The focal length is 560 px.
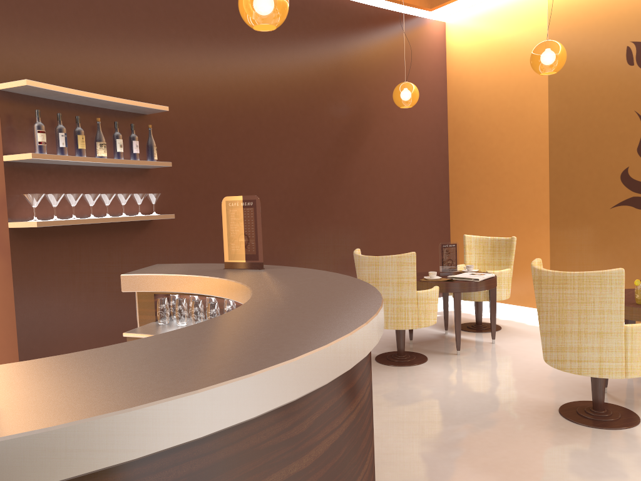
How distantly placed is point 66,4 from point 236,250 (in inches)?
91.8

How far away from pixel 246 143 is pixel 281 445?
4.49 meters

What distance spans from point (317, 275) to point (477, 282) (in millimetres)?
2769

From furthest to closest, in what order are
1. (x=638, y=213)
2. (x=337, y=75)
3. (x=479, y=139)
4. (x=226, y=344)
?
(x=479, y=139) → (x=337, y=75) → (x=638, y=213) → (x=226, y=344)

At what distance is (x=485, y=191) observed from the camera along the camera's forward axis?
7.10 meters

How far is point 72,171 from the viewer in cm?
399

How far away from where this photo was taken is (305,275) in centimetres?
275

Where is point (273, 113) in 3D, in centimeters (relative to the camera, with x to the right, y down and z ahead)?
(-49, -132, 579)

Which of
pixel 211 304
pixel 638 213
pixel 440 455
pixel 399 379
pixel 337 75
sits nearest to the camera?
pixel 211 304

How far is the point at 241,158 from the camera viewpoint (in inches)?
216

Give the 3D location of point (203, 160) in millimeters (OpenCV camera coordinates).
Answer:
(-1079, -743, 5128)

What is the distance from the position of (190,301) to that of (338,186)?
3.62 m

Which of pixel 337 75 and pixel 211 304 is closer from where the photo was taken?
pixel 211 304

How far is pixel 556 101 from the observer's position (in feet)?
20.3

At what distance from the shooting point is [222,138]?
530 cm

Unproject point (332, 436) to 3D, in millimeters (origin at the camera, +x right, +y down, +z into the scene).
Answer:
(32, 542, 1539)

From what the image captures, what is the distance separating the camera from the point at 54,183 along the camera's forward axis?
12.7 feet

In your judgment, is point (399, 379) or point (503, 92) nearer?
point (399, 379)

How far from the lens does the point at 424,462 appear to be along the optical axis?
3079 millimetres

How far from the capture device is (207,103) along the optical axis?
203 inches

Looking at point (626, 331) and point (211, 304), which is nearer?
point (211, 304)

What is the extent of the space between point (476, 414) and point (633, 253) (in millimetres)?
3022

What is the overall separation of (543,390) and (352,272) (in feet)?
9.52
